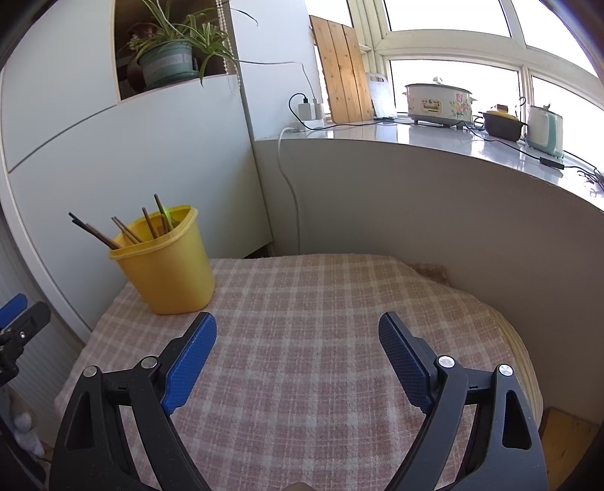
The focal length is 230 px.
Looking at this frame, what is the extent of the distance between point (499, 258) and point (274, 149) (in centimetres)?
52.1

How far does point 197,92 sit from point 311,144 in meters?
0.310

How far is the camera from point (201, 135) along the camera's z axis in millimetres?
475

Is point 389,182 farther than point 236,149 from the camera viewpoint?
No

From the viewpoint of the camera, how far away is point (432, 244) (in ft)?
1.145

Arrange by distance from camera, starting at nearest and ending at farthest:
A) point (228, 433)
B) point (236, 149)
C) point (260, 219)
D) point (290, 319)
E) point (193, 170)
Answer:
point (228, 433) < point (290, 319) < point (193, 170) < point (236, 149) < point (260, 219)

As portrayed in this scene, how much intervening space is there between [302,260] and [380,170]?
0.207 meters

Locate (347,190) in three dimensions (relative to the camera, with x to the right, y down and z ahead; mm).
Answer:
(94, -117, 433)

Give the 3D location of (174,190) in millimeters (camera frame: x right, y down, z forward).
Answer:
(-292, -142, 482)

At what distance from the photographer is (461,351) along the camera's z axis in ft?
0.661

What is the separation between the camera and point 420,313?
0.269m

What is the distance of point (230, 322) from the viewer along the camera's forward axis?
0.312 metres

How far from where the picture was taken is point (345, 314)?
0.299 m

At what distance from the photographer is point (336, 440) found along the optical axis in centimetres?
16.5

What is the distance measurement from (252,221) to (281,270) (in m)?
0.321

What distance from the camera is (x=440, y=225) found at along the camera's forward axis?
0.322 m

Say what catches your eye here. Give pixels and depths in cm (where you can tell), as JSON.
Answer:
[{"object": "grey ledge", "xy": [434, 137]}, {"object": "cooker", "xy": [438, 102], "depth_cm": 53.6}, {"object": "pink checked cloth", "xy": [321, 321], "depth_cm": 29.6}]

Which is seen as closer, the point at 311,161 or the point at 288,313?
the point at 288,313
